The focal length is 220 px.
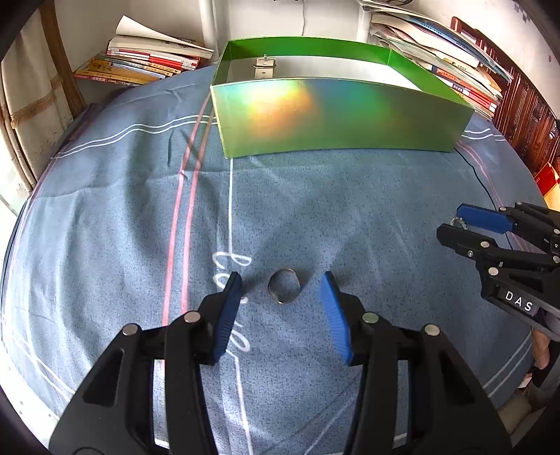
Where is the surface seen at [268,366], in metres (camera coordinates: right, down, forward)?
(-0.006, 0.081, 0.101)

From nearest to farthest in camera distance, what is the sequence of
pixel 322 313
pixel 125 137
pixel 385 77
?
pixel 322 313 → pixel 125 137 → pixel 385 77

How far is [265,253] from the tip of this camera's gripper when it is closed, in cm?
1.9

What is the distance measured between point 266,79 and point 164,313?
171 millimetres

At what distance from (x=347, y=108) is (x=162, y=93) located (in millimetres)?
322

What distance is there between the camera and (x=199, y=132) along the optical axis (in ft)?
0.688

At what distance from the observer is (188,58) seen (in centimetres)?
30.2

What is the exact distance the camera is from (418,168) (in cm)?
18.5

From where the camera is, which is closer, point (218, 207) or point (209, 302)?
point (209, 302)

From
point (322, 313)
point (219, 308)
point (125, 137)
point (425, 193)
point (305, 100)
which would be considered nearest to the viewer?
point (219, 308)

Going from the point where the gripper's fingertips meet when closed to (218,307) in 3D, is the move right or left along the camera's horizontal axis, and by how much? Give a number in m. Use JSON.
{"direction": "left", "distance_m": 0.026}

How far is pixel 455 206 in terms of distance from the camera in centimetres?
16.0

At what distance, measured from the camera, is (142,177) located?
176 mm

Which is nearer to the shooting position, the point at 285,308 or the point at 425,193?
the point at 285,308

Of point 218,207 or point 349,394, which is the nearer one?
point 349,394

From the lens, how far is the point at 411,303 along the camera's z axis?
11.7 centimetres

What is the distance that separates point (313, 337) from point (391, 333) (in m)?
0.058

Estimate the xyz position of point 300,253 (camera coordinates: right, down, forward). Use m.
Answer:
(0.014, 0.020, 0.139)

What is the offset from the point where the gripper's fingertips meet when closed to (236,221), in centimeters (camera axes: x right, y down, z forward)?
(-3.1, -3.5, 2.2)

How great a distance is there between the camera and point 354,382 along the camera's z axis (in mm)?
94

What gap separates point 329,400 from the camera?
8.9 cm

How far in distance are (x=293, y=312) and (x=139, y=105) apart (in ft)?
1.261

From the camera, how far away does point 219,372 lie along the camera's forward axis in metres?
0.098

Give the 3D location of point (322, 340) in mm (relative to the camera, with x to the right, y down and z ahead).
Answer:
(25, 68, 109)

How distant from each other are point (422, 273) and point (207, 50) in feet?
1.593

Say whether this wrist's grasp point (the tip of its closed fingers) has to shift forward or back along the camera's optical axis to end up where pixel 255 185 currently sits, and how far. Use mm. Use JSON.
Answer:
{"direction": "forward", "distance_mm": 39}

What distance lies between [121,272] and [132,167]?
0.382 ft
